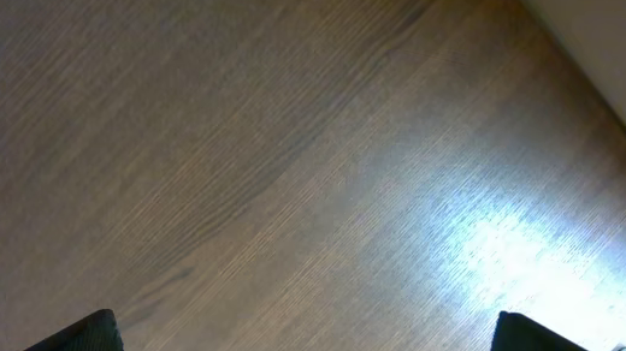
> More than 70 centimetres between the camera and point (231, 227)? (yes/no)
no
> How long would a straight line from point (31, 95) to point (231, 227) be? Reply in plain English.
18.9 centimetres
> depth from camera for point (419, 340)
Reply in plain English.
Its depth is about 37.0 centimetres.
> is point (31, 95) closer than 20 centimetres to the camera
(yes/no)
no
